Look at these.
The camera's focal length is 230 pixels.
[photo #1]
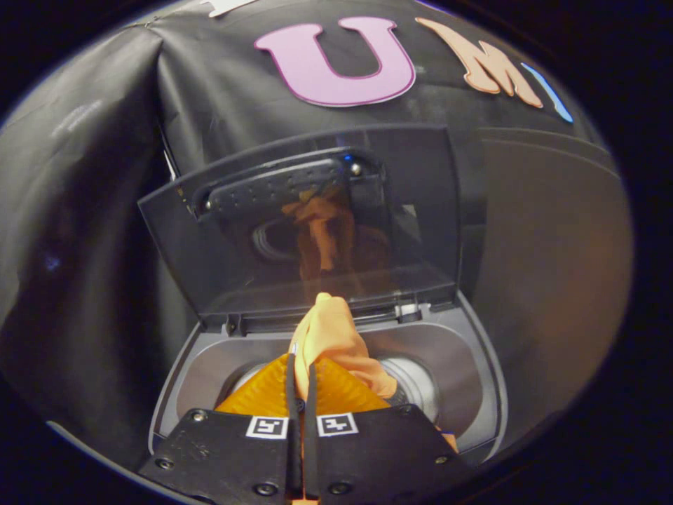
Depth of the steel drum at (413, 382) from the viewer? About 8.4 in.
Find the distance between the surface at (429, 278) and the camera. About 10.1 in.
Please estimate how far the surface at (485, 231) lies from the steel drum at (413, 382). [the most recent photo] About 16.2 in.
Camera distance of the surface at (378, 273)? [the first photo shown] About 9.9 in.
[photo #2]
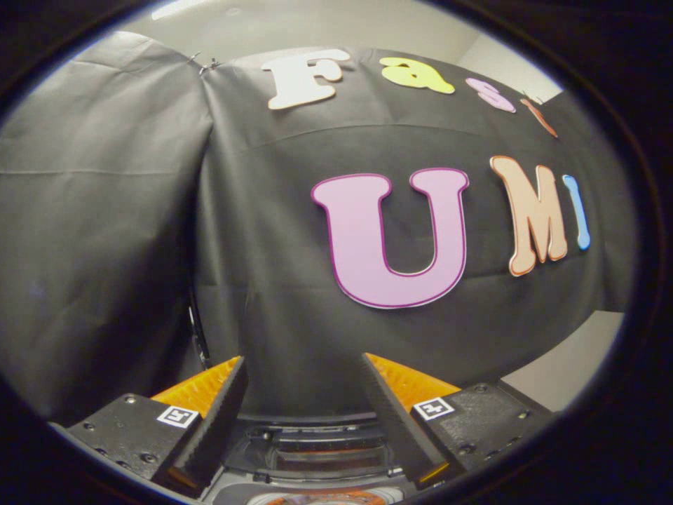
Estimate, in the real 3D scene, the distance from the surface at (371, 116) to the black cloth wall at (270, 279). About 17.6 in.
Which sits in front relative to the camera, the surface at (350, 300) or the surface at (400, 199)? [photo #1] The surface at (400, 199).
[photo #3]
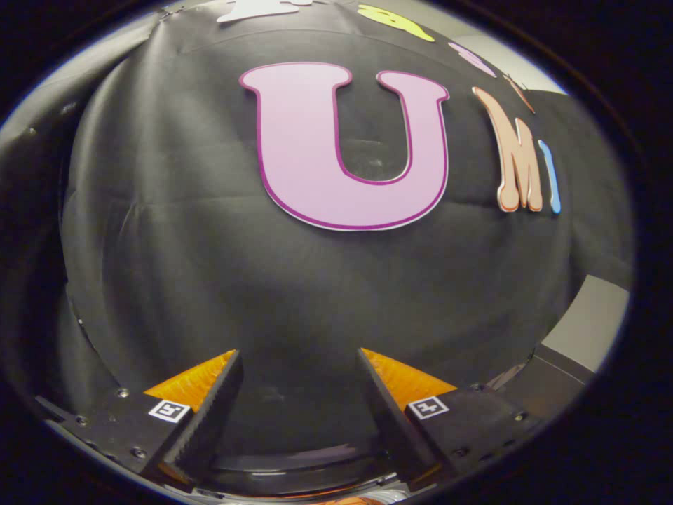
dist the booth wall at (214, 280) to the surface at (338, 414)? About 14.9 in.
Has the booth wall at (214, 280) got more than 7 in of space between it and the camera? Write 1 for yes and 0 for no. 1
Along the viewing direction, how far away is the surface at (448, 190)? About 12.2 in.
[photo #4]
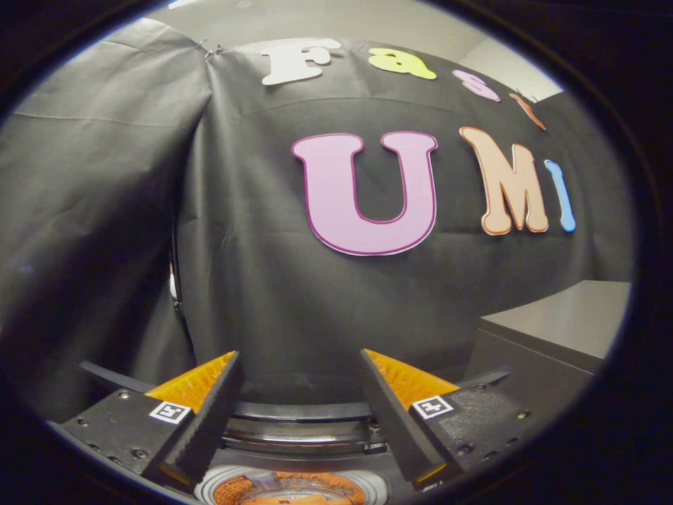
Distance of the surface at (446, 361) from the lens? About 16.8 in.
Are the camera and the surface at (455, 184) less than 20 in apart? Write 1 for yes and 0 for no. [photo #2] 1
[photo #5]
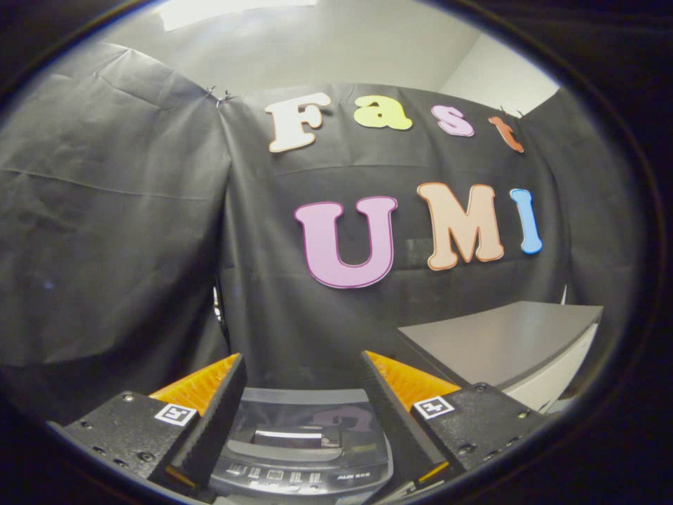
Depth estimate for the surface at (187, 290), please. About 15.8 in.
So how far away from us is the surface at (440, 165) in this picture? About 22.4 in.
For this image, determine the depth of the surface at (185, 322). About 15.3 in.
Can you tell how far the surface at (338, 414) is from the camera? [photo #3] About 13.6 in.
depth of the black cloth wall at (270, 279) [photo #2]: About 16.9 in.
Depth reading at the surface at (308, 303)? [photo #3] About 12.0 in.
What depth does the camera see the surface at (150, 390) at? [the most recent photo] About 9.5 in.
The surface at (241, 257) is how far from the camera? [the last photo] About 21.4 in.
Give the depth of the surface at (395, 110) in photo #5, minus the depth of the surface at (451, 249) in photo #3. 10.6 in.
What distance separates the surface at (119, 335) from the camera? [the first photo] About 8.2 in.
